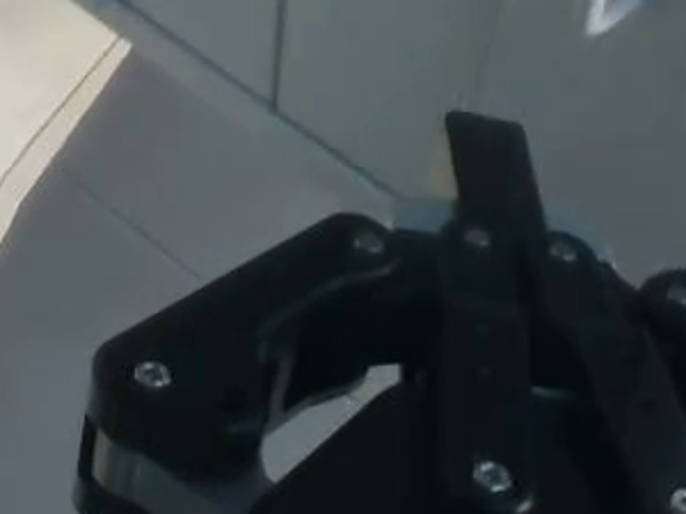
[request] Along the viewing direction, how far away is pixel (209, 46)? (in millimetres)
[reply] 483
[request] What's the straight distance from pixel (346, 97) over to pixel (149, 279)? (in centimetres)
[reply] 95.4
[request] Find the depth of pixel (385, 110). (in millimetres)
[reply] 432
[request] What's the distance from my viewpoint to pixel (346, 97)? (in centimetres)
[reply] 44.2
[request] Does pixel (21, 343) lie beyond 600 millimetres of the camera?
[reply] Yep
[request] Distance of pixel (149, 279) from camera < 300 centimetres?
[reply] Yep
